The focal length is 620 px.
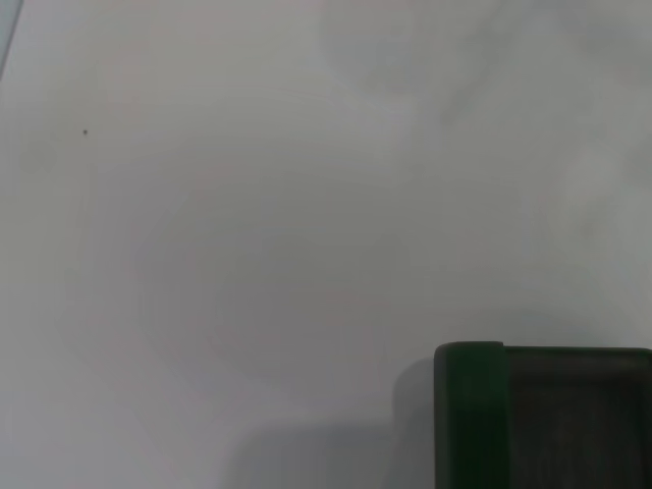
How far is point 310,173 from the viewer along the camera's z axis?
0.358m

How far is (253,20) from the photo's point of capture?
0.372 metres

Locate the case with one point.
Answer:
[540, 413]

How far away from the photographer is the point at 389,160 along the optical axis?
0.357 m

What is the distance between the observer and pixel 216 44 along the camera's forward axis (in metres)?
0.373

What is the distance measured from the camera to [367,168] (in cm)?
35.7

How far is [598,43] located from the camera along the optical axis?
1.194ft
